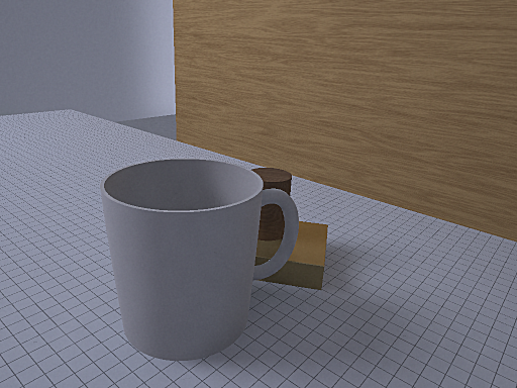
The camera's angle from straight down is 69°.
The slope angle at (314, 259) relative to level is 1°.
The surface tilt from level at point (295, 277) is 90°.
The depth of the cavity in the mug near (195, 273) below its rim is 3 in.
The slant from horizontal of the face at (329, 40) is 90°.
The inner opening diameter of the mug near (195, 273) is 3 in.
